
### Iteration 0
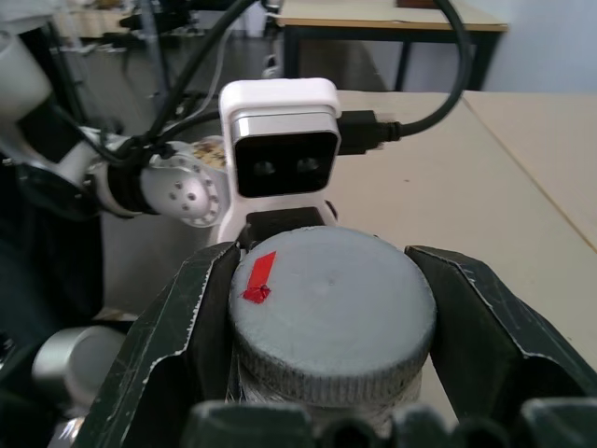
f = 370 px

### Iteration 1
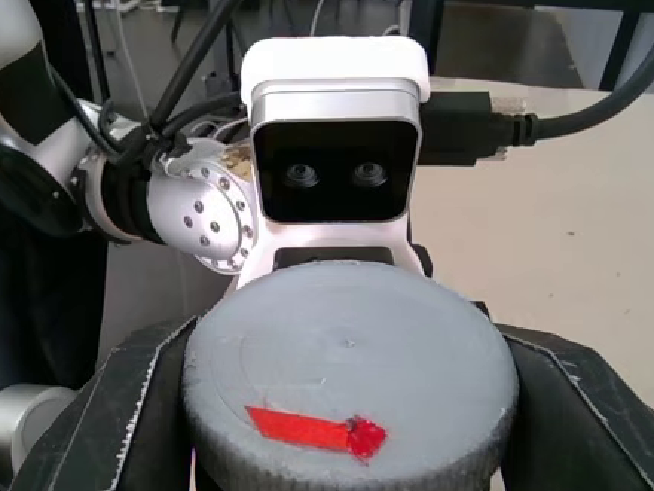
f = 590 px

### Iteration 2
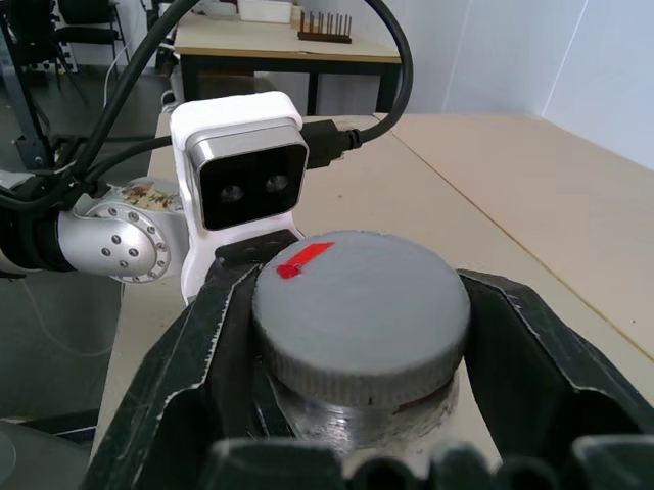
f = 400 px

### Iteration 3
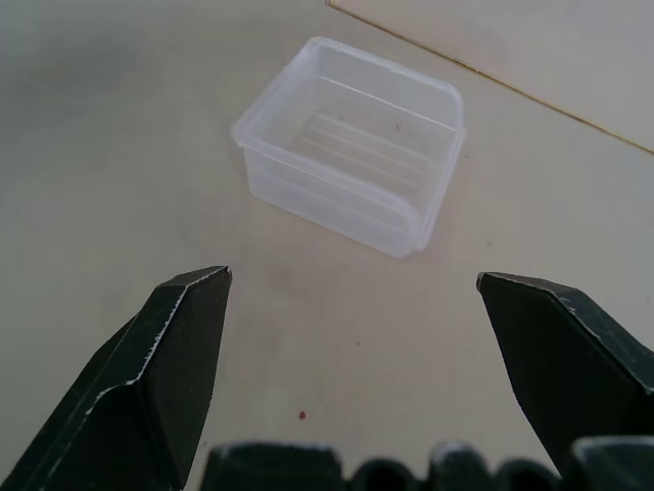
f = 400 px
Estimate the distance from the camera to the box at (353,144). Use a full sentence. Measured from the camera, the box at (353,144) is 27.0 centimeters away.
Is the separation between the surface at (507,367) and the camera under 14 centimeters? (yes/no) Yes
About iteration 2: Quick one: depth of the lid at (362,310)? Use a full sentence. Along the camera's viewing axis, the lid at (362,310) is 8.3 centimeters out.
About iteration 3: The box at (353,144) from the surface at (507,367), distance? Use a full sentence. distance from the box at (353,144) to the surface at (507,367) is roughly 20.5 centimeters
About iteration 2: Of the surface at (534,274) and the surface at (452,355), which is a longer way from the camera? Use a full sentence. Of the surface at (534,274) and the surface at (452,355), the more distant from the viewpoint is the surface at (534,274).
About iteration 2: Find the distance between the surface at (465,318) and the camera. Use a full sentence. Relative to the camera, the surface at (465,318) sits at a depth of 8.1 centimeters.
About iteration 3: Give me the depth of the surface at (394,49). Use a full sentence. The range from the camera to the surface at (394,49) is 34.5 centimeters.
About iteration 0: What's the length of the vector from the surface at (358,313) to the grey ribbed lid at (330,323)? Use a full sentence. Measured point to point, the surface at (358,313) and the grey ribbed lid at (330,323) are 0.7 centimeters apart.
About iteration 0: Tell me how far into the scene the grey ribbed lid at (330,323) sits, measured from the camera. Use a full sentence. The distance between the lens and the grey ribbed lid at (330,323) is 7.5 centimeters.
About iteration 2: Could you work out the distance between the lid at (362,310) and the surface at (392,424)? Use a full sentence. Measured point to point, the lid at (362,310) and the surface at (392,424) are 2.4 centimeters apart.
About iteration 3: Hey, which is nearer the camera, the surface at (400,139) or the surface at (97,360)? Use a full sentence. Of the surface at (400,139) and the surface at (97,360), the camera is closer to the surface at (97,360).
